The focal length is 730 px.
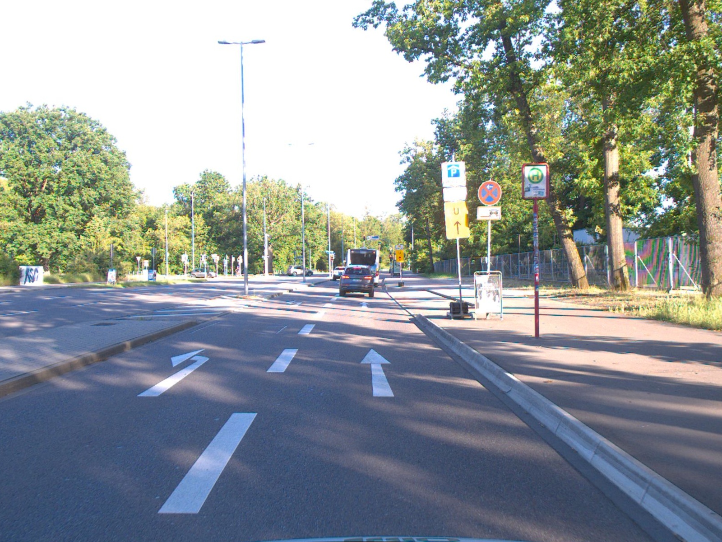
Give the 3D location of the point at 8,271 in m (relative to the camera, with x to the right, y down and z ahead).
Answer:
(-25.82, 0.05, 53.52)

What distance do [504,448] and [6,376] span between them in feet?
20.0

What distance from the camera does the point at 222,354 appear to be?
480 inches

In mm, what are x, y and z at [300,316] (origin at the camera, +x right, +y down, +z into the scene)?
(-1809, 1283, 21704)

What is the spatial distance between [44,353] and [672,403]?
8.64m

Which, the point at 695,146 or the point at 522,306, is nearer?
the point at 695,146

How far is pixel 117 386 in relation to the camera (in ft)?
29.1

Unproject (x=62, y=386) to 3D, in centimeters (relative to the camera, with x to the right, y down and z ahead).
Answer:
(-361, 133, 884)

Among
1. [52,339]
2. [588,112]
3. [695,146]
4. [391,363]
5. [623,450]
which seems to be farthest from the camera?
[588,112]

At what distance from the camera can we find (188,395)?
27.2 feet

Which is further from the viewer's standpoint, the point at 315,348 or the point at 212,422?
the point at 315,348

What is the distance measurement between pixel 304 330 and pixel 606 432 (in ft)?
37.2

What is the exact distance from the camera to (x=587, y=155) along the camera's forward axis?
26.1 metres

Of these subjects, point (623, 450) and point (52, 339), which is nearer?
point (623, 450)

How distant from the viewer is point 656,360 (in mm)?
9742

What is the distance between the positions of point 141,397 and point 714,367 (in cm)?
689

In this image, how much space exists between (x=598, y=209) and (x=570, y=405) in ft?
67.6

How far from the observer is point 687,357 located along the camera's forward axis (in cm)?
982

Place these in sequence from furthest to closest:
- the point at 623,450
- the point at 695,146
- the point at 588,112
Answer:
the point at 588,112
the point at 695,146
the point at 623,450

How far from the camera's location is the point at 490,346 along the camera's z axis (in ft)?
39.4

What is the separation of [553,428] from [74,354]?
294 inches

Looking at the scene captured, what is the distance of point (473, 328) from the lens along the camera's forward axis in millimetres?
15313

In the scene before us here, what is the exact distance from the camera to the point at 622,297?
77.2 ft
